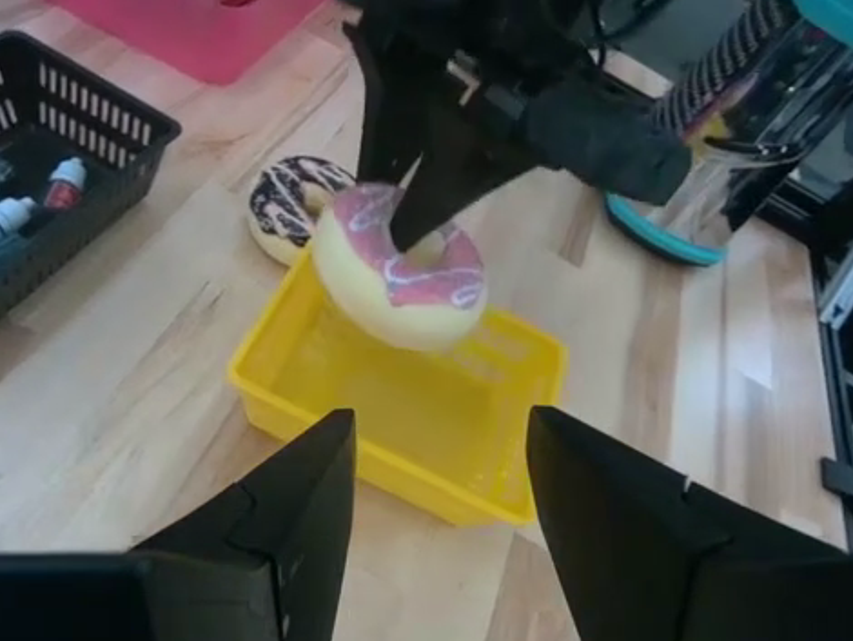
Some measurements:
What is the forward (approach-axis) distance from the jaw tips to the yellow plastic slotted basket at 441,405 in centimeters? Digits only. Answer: 21.7
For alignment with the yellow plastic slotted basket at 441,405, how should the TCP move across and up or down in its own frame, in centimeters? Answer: right by 1.6 / down by 10.6
